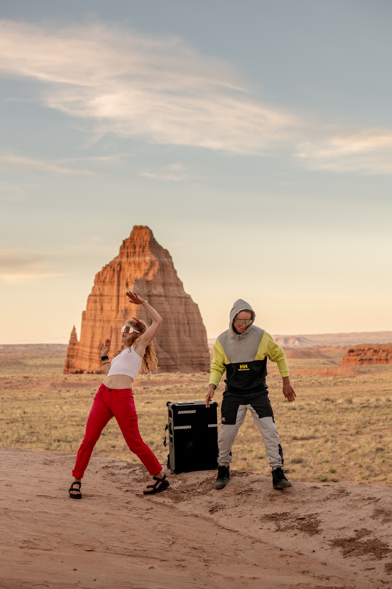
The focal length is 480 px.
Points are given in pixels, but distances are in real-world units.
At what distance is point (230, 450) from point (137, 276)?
2261 inches

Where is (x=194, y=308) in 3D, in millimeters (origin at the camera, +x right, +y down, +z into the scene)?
(-152, 1894, 64000)

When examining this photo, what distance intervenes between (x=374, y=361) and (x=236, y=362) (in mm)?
67615

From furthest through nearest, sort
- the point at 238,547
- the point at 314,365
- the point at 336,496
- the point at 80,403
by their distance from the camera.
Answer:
the point at 314,365 > the point at 80,403 > the point at 336,496 > the point at 238,547

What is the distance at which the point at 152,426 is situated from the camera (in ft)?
59.5

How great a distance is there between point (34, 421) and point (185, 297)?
147ft

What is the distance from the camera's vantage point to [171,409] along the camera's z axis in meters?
7.39

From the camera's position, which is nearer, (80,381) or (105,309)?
(80,381)

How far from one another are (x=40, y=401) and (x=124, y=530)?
26.2 m

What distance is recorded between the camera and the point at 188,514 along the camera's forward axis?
5898 millimetres

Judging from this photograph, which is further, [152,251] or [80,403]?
[152,251]

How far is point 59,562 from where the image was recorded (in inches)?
151

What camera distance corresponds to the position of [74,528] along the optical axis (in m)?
4.87

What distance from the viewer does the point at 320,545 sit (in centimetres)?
486

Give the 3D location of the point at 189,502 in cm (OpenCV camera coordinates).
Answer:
(-8, 275, 636)

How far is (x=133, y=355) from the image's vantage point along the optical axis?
6.48 m

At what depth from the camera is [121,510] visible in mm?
5727

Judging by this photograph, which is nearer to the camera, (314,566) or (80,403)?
(314,566)

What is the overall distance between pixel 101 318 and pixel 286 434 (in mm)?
50263

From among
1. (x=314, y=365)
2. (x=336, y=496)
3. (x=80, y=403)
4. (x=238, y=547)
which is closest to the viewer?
(x=238, y=547)

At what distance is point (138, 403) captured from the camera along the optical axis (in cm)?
2716

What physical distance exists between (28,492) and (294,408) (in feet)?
60.7

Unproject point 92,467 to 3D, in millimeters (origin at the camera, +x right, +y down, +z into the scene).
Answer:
(-1879, 3144, 8727)
